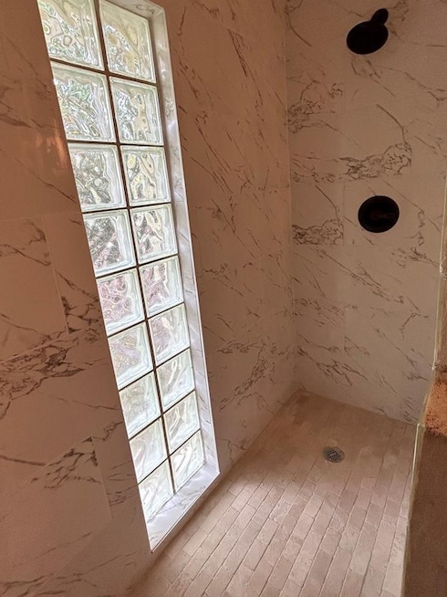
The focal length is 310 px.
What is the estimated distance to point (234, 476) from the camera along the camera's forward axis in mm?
1717

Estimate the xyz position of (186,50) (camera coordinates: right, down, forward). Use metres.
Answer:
(-0.14, -0.95, 1.11)

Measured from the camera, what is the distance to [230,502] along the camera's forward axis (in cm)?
159

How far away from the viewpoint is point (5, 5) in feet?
2.12

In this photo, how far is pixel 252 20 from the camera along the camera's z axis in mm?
1398

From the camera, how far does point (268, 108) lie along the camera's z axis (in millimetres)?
1602

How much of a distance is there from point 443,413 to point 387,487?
56.3 inches

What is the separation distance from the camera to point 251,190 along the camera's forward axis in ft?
5.10

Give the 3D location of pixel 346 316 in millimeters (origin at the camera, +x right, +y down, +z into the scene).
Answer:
(742, 96, 2007)

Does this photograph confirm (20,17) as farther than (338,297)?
No

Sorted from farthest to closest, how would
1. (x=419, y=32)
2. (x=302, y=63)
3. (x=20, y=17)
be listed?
(x=302, y=63), (x=419, y=32), (x=20, y=17)

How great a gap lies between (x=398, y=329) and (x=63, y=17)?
2.06 metres

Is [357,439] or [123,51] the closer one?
[123,51]

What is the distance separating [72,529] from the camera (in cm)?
100

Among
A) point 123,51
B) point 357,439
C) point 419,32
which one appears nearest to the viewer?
point 123,51

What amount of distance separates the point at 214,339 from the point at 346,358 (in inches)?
41.3

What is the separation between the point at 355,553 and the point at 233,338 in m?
0.97

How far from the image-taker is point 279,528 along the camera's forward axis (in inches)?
58.3

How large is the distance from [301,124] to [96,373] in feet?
5.54

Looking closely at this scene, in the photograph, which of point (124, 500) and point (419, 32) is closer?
point (124, 500)

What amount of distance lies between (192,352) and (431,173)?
1.43 meters

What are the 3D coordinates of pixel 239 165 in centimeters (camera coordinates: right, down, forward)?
(7, -64, 145)

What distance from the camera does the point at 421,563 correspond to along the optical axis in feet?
1.85
